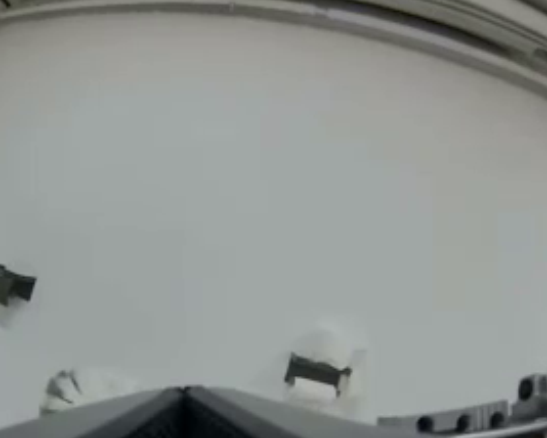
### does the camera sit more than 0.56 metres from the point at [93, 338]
yep

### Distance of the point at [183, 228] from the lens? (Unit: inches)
40.3 inches

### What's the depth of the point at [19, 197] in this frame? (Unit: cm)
99.6 centimetres

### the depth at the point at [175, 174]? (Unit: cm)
107.9 centimetres

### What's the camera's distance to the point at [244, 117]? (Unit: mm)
1173 millimetres

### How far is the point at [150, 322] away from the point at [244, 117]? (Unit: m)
0.827 metres

